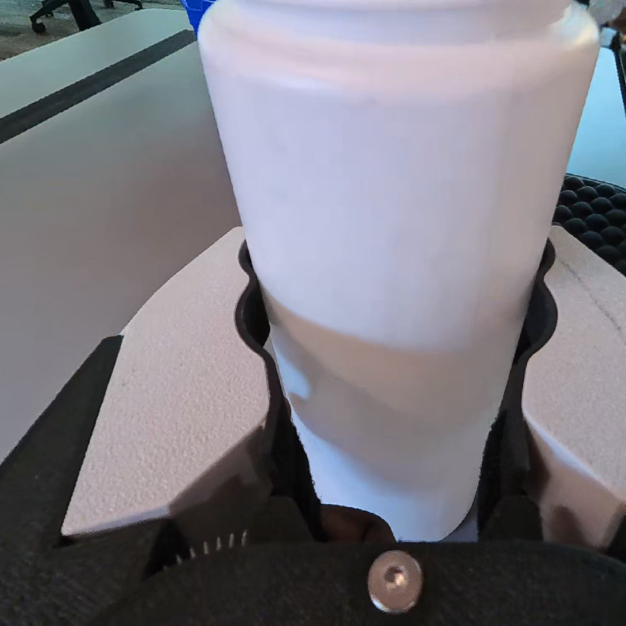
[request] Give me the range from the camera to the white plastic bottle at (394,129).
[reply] Around 61 millimeters
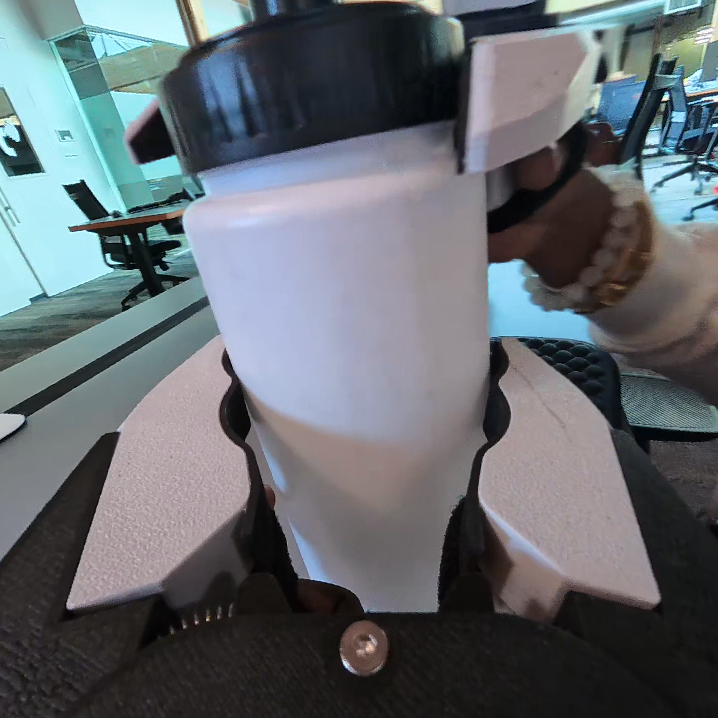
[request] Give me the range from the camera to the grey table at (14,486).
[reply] Around 333 millimeters
